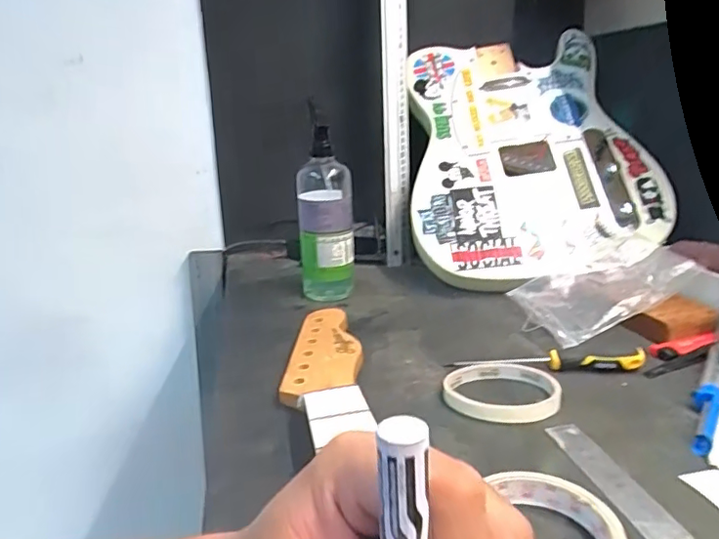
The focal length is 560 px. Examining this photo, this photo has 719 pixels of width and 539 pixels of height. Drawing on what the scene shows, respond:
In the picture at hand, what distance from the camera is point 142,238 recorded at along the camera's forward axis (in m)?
1.033

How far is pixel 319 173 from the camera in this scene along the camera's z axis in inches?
26.48

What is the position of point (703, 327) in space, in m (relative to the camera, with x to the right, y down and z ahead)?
(0.334, 0.056, 0.541)

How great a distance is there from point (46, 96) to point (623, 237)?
883mm

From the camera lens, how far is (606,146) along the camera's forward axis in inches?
28.43

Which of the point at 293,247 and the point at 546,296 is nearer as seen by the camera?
the point at 546,296

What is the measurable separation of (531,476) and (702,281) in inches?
13.54

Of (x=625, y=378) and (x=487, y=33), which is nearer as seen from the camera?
(x=625, y=378)

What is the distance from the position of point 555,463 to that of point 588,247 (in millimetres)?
347

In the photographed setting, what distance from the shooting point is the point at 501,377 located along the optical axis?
0.501 metres

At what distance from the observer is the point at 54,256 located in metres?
1.049

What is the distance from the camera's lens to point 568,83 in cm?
78.3

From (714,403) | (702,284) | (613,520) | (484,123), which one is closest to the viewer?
(613,520)

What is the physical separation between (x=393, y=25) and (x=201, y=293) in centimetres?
46.5

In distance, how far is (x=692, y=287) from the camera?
1.863 feet

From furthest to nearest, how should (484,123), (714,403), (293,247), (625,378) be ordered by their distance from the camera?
(293,247), (484,123), (625,378), (714,403)

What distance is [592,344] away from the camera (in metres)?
0.551

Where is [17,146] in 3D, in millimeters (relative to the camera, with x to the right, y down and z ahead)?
(-606, -217, 989)

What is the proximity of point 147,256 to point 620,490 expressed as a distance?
0.896m

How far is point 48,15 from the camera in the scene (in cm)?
71.9

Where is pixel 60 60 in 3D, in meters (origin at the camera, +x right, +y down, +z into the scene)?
(-0.441, -0.308, 0.822)

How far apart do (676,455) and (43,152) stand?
1.017m

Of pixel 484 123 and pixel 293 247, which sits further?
pixel 293 247
